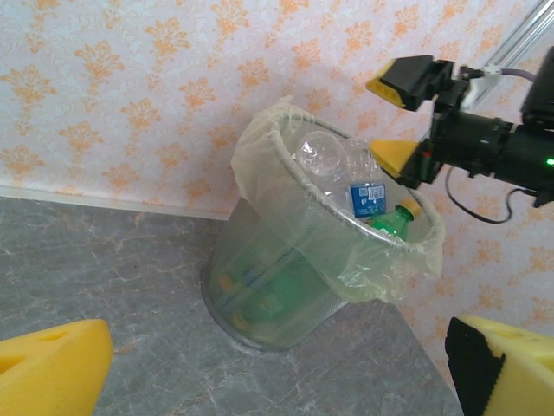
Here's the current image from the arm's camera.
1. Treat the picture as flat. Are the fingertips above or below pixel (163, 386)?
The fingertips appear above pixel (163, 386) in the picture.
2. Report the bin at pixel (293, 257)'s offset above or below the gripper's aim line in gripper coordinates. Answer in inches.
Go 6.0 in down.
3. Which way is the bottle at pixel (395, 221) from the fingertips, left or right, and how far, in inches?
6.5 in right.
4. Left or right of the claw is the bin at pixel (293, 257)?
My answer: right.
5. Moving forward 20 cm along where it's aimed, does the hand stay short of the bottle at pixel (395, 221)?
Yes.
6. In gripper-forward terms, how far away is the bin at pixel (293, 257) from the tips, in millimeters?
265 mm or so.
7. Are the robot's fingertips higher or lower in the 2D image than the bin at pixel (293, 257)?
The robot's fingertips are lower in the 2D image.
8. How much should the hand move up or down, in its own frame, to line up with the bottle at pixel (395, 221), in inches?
The gripper should go 6.0 in down.
